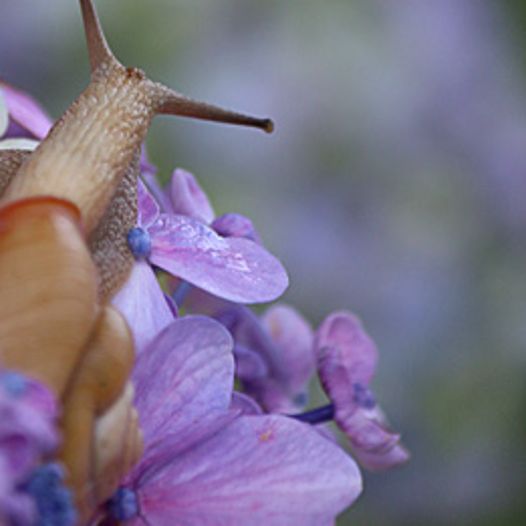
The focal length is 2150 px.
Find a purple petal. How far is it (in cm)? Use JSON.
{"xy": [248, 488], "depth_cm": 17.6}
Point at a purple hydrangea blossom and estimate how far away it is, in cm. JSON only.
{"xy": [208, 478], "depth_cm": 17.7}
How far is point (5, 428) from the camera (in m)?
0.15
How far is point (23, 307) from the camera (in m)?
0.16
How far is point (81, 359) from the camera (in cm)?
16.8
